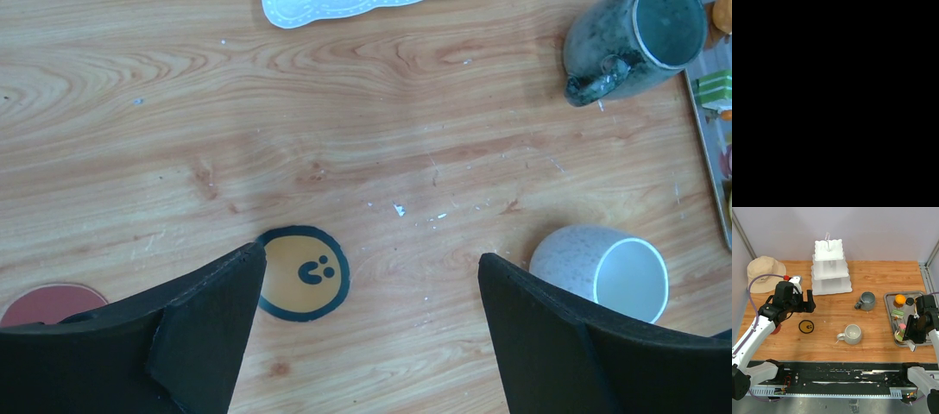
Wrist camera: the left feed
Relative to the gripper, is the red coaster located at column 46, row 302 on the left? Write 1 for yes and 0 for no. 1
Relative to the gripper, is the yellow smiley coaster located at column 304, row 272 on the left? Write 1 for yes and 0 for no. 1
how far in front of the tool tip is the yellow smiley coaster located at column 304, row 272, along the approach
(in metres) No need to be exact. 0.08
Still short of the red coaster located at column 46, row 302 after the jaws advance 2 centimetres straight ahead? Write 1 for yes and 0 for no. 1
